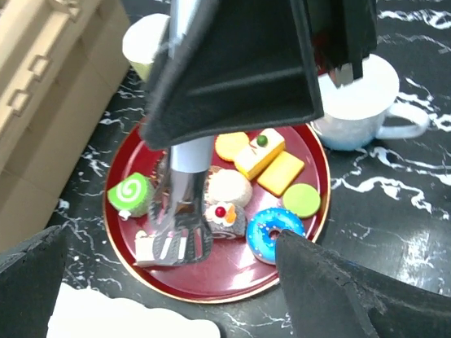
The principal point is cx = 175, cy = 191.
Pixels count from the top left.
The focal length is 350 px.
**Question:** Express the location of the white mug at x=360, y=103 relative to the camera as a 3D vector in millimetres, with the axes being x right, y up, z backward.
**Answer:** (202, 96, -381)

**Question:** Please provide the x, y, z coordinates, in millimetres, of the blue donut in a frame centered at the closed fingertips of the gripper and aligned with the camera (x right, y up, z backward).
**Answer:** (122, -14, -266)

